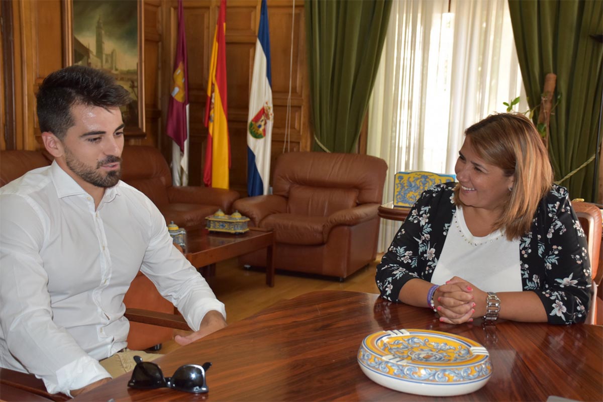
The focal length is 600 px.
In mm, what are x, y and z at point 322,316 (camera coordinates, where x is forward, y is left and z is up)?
(1559, -54, -299)

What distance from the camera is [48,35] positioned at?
4.91 m

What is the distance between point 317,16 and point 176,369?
17.2 ft

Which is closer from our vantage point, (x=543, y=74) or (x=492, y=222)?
(x=492, y=222)

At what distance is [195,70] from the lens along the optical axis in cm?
666

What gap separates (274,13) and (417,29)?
1512 millimetres

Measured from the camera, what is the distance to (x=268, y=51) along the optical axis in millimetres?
5973

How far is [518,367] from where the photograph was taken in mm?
1256

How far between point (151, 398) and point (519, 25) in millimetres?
5143

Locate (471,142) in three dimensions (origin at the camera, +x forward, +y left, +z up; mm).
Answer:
(1950, -550, 188)

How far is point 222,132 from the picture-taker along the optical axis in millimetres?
5945

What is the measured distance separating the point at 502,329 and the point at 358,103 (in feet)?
15.2

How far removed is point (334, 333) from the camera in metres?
1.43

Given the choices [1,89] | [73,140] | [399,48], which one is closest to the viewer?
[73,140]

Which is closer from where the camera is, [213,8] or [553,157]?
[553,157]

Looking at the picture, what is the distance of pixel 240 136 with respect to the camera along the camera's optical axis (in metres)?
6.52

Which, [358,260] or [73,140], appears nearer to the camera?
[73,140]

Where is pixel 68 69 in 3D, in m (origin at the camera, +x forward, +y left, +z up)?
(1.74, 0.67, 0.38)

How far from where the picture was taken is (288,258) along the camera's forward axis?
17.0ft

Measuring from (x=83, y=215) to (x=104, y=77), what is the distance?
0.41m

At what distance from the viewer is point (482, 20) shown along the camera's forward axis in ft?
18.1

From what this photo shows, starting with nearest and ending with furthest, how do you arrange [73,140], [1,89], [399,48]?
[73,140] → [1,89] → [399,48]

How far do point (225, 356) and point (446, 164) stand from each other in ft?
15.7
